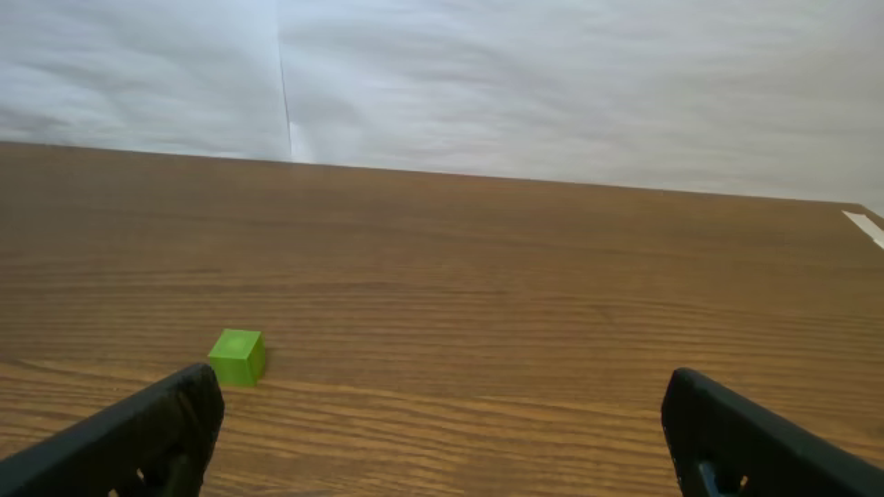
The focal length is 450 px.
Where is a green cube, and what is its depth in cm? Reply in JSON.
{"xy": [238, 351], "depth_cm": 30.5}
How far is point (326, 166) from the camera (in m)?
0.639
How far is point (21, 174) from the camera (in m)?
0.565
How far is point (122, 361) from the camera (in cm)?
32.3
